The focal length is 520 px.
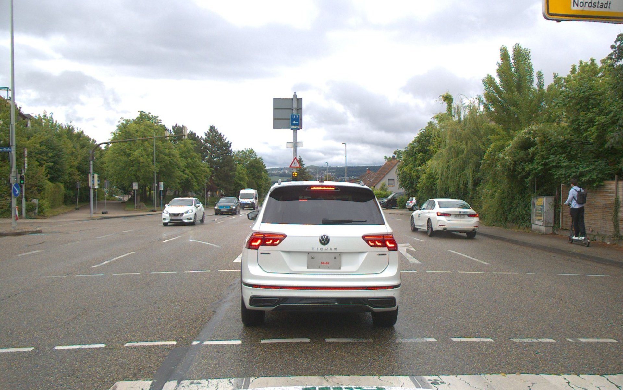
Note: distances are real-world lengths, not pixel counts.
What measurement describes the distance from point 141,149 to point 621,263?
172ft

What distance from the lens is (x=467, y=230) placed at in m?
19.4

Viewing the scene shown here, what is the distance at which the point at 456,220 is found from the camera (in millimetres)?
19205

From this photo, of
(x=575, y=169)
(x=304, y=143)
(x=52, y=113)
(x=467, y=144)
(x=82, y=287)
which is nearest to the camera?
(x=82, y=287)

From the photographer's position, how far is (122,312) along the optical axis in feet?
22.9

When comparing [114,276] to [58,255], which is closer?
[114,276]

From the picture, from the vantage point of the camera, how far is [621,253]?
1421cm

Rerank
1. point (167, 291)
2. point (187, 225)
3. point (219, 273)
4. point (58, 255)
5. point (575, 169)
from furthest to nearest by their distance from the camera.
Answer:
point (187, 225) > point (575, 169) > point (58, 255) > point (219, 273) > point (167, 291)

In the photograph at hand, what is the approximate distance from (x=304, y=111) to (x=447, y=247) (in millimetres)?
21111

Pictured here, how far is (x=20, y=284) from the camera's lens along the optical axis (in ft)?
31.6

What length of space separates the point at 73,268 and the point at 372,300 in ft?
27.9

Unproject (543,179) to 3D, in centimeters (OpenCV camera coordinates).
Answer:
(905, -45, 2094)

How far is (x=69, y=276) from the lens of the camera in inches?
403

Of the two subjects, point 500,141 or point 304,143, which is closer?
point 500,141

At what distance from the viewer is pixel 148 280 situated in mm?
9551

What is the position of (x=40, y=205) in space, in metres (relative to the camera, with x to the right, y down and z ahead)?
(-18.87, 0.89, 35.81)

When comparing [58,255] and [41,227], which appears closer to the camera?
[58,255]

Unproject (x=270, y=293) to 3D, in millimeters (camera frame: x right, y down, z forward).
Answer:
(-466, 988, 5321)

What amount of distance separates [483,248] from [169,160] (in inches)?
2115

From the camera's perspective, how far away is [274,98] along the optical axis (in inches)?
1405

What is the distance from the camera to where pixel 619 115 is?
1635cm

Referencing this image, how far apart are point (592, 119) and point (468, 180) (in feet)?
47.2

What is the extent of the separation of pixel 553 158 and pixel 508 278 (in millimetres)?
10694
